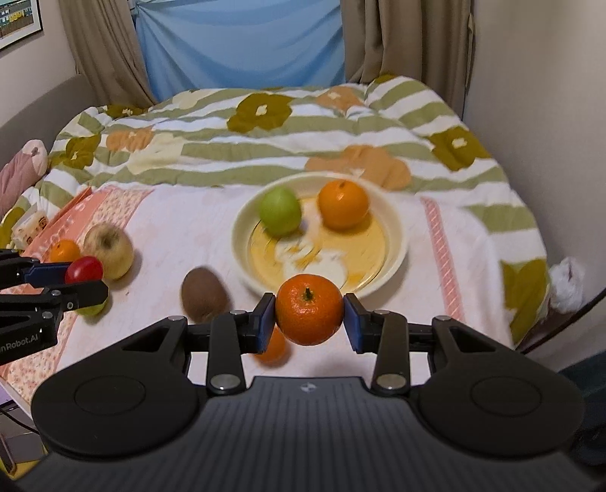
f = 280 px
If someone behind the camera can't find the kiwi, should I say check to the right or left of the small orange seen at (64, 251)?
[A] left
[B] right
-> [B] right
Starting at the kiwi and applying the offset to the small orange seen at (64, 251) twice, on which side of the small orange seen at (64, 251) do you land, right or left?
[A] left
[B] right
-> [A] left
If you cropped inward from the left edge of this photo, which would be cut off first, the yellowish apple seen at (108, 250) or the green apple seen at (280, 212)?
[A] the yellowish apple
[B] the green apple
-> [A] the yellowish apple
If the photo were read like a map with north at the top, which of the mandarin seen at (310, 315) or the green apple seen at (280, 212) would be further north?
[A] the green apple
[B] the mandarin
-> [A] the green apple
